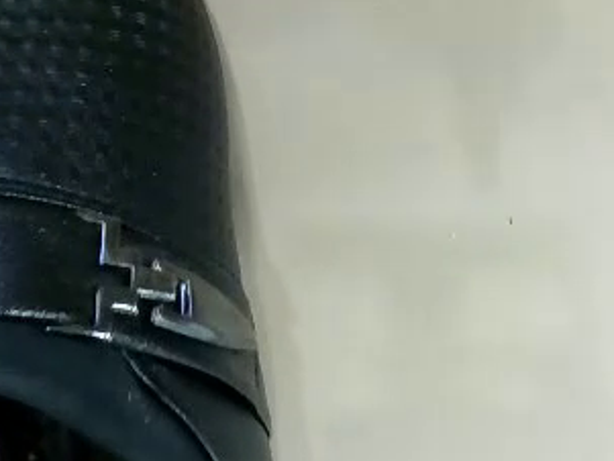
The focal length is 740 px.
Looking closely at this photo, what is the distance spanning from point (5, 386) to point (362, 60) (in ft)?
0.416

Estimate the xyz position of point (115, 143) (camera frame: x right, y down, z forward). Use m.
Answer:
(-0.037, -0.017, 0.140)

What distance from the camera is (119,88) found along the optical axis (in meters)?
0.144

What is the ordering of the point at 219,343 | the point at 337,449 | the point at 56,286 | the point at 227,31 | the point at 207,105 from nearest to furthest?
the point at 56,286, the point at 219,343, the point at 207,105, the point at 227,31, the point at 337,449

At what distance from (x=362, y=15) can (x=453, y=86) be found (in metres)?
0.031

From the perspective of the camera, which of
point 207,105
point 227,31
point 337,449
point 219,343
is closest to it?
point 219,343

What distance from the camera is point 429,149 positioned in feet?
0.648

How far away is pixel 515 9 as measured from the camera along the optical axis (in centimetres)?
19.1

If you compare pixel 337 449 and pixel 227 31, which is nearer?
pixel 227 31

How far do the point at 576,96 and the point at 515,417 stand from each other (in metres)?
0.096

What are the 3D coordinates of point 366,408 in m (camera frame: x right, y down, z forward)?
(0.017, 0.051, 0.210)

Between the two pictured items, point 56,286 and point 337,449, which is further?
point 337,449

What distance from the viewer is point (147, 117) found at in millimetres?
148

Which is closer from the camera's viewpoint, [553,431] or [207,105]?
[207,105]

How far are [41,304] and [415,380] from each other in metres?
0.125

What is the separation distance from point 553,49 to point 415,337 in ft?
0.294

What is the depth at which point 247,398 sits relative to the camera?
145 mm

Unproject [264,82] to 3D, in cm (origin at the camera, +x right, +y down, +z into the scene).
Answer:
(-1.2, -3.9, 19.3)

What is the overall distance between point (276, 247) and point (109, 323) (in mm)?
86

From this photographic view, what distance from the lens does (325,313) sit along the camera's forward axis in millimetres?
204

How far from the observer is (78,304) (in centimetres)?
11.7

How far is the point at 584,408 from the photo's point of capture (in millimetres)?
212

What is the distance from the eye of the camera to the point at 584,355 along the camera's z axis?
0.209m
